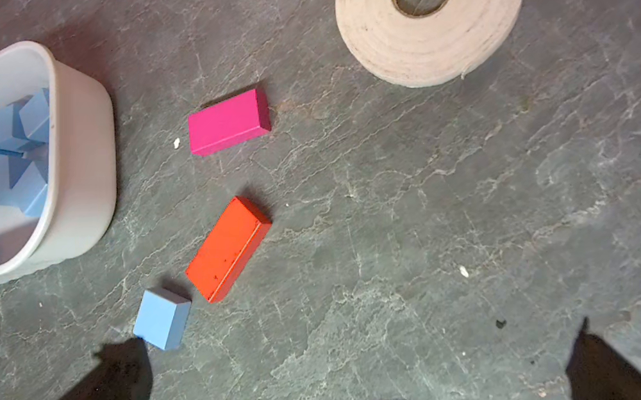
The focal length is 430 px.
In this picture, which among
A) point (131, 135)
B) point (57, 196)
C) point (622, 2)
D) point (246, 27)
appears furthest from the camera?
point (131, 135)

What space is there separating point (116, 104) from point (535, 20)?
0.337 m

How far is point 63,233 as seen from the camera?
32.0cm

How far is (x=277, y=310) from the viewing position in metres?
0.297

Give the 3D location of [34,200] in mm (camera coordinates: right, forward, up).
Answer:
(-221, 360, 4)

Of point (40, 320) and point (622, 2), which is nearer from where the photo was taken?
point (622, 2)

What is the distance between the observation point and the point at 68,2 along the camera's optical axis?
42.8 centimetres

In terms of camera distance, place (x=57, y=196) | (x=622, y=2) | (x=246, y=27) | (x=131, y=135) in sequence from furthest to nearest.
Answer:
(x=131, y=135)
(x=246, y=27)
(x=57, y=196)
(x=622, y=2)

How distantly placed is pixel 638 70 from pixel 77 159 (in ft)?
1.202

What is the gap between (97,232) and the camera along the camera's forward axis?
350mm

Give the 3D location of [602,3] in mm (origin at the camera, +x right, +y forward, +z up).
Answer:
(164, 224, 106)

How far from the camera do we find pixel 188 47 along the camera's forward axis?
35.3 cm

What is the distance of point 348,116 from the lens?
288 mm

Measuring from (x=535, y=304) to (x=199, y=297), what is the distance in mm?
218

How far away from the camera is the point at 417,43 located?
0.854ft

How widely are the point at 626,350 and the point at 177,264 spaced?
0.282 m

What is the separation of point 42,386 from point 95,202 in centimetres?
14.4

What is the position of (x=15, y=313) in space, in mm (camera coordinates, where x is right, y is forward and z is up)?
(-253, 403, -84)

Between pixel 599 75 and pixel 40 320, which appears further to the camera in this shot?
pixel 40 320

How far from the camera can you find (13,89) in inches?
15.21

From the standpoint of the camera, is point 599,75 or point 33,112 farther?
point 33,112

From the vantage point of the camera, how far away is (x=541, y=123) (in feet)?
0.774

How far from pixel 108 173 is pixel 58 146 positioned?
50 millimetres
